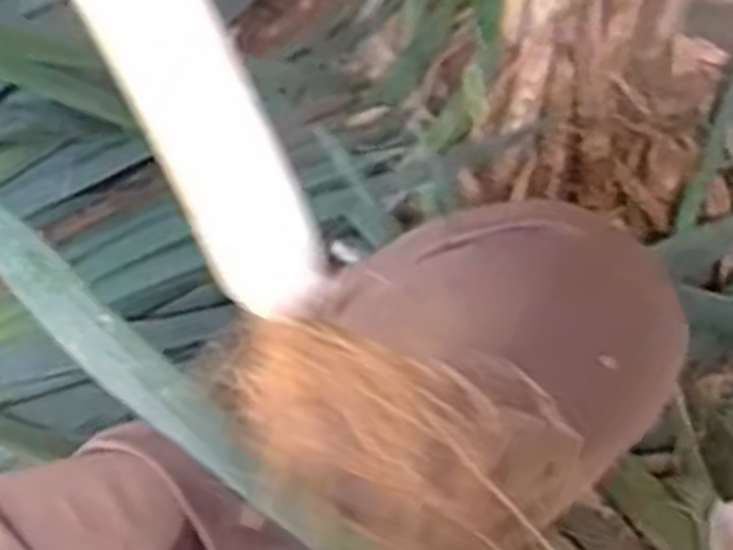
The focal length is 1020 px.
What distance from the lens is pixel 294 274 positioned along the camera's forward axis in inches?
10.97

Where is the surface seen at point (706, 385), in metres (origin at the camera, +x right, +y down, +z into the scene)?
(0.251, 0.089, 0.840)

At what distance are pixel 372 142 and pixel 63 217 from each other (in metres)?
0.272

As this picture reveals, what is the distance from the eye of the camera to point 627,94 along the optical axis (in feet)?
3.140

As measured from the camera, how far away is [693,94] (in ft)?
3.151

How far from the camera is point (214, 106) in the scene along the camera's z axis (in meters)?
0.242

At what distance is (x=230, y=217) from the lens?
26.1 cm

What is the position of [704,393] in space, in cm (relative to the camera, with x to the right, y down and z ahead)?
(24.9, 9.5, 83.9)

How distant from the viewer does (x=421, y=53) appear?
92.2cm

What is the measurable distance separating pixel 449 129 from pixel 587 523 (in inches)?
13.15

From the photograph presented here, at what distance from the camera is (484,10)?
3.066 ft

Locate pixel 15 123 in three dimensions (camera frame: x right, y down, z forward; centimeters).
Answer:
(-25.7, -11.0, 72.1)

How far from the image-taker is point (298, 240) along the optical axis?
27.2 centimetres

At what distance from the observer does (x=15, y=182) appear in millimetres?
730
